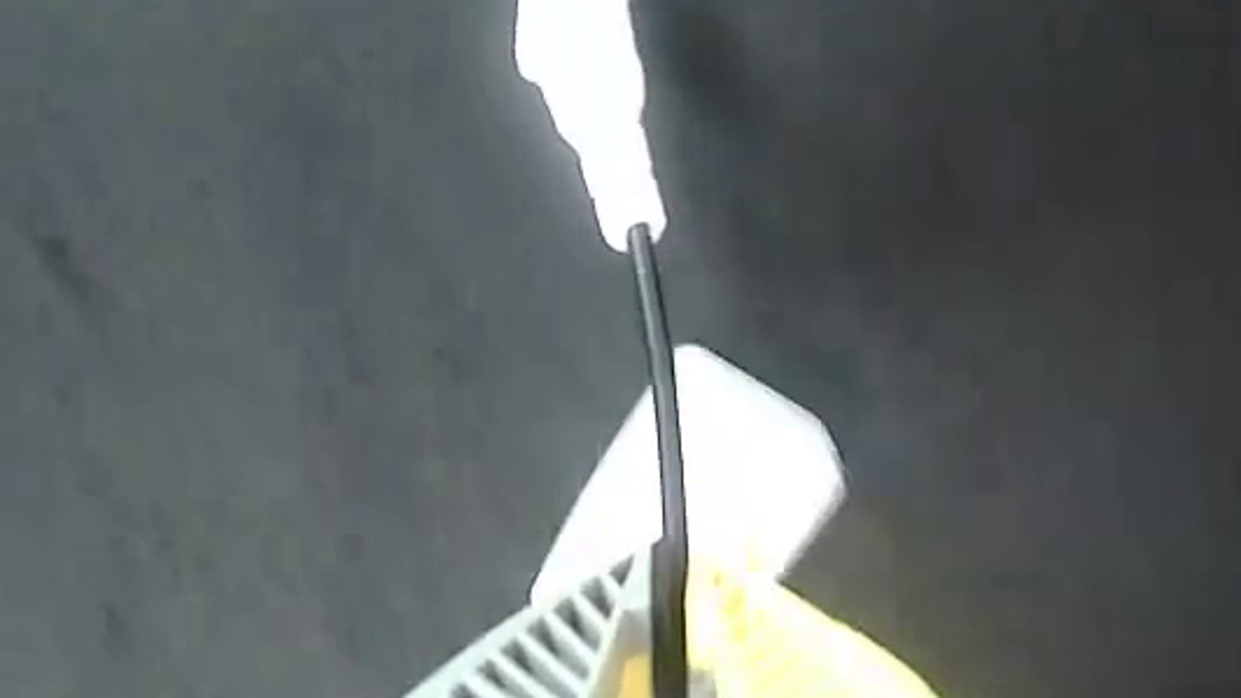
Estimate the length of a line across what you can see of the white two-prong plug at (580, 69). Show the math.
Physical size ≈ 1.6 cm
Opposite edges: (524, 77), (642, 62)
Size in the image = √((642 - 524)² + (77 - 62)²) = 119 px
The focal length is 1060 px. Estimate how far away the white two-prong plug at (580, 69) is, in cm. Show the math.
Depth = focal length × physical size / size in the image = 1060 × 1.6 / 119 = 14.3 cm
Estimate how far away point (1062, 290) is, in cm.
17.5
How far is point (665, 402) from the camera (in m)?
0.136
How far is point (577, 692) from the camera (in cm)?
10.2
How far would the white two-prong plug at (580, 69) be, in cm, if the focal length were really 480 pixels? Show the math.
Depth = focal length × physical size / size in the image = 480 × 1.6 / 119 = 6.5 cm
